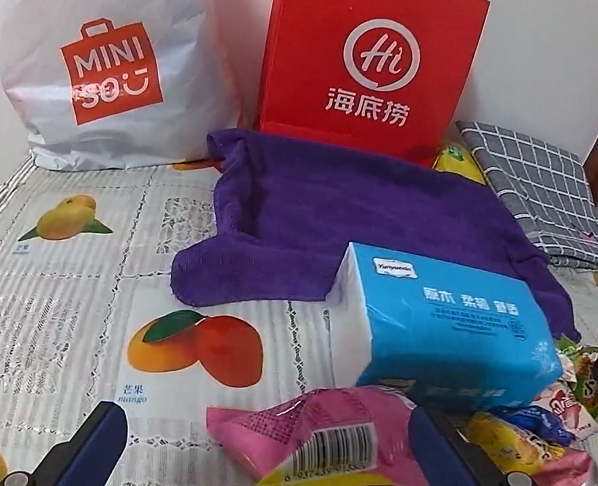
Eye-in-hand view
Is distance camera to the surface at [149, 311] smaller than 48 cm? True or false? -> True.
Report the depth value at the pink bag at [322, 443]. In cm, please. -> Around 10 cm.
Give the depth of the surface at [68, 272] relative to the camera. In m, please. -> Around 0.22 m.
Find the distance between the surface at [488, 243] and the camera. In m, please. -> Around 0.38 m.
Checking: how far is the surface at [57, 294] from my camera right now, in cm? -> Around 21 cm.
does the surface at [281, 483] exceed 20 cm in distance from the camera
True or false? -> False.
